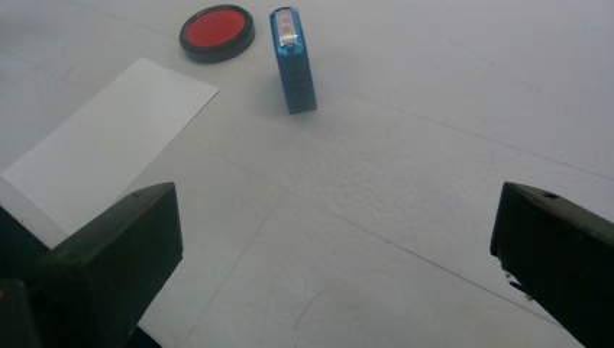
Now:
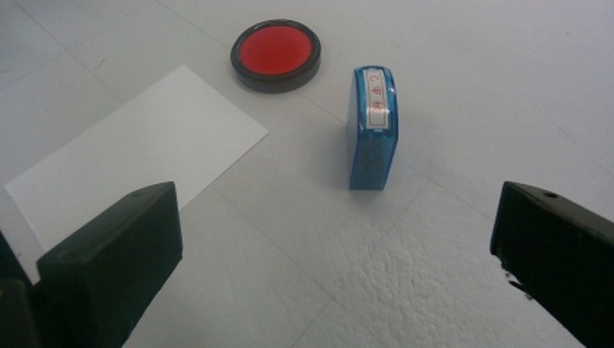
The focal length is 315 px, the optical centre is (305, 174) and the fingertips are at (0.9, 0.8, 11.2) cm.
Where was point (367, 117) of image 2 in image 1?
[280, 42]
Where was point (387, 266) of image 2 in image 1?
[326, 159]
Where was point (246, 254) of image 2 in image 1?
[213, 176]
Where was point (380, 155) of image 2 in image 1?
[299, 70]
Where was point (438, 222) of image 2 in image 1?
[363, 122]
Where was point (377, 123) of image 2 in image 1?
[288, 42]
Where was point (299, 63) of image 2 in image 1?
[236, 32]
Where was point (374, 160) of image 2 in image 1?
[296, 76]
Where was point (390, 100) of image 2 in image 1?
[296, 26]
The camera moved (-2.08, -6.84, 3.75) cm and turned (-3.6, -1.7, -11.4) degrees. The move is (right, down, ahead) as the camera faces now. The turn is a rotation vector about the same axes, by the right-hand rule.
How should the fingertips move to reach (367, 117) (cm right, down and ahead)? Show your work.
Same point in image 1: (280, 42)
Lens distortion: small
Corrected for the turn = (280, 42) rotated by (3.6, 1.7, 11.4) degrees = (318, 17)
Disparity in y = 17 - 117 = -100 px
Pixels from centre = 17 - 174 = -157 px
Depth = (focal length * move down - pixels from centre * move ahead) / disparity = (315 * (-6.84) - (-157) * 3.75) / (-100) = (-2154.6 - (-588.75)) / (-100) = -1565.85 / (-100) = 15.7 cm
Right of the camera = (x - centre x) * depth / focal length = (367 - 305) * 15.7 / 315 = 3.1 cm
Down from the camera = (y - centre y) * depth / focal length = (117 - 174) * 15.7 / 315 = -2.8 cm
From the fingertips = (right, down, depth) - fingertips = (3.1, -2.8, 15.7) - (0.9, 0.8, 11.2) = (2.2, -3.6, 4.5) cm
Is that point where the fingertips would close? no
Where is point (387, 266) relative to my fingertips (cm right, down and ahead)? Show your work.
Same point in image 1: (326, 159)
Lens distortion: small
Corrected for the turn = (326, 159) rotated by (3.6, 1.7, 11.4) degrees = (340, 145)
Disparity in y = 145 - 266 = -121 px
Pixels from centre = 145 - 174 = -29 px
Depth = (focal length * move down - pixels from centre * move ahead) / disparity = (315 * (-6.84) - (-29) * 3.75) / (-121) = (-2154.6 - (-108.75)) / (-121) = -2045.85 / (-121) = 16.9 cm
Right of the camera = (x - centre x) * depth / focal length = (387 - 305) * 16.9 / 315 = 4.4 cm
Down from the camera = (y - centre y) * depth / focal length = (266 - 174) * 16.9 / 315 = 4.9 cm
From the fingertips = (right, down, depth) - fingertips = (4.4, 4.9, 16.9) - (0.9, 0.8, 11.2) = (3.5, 4.1, 5.7) cm
Is that point where the fingertips would close? no
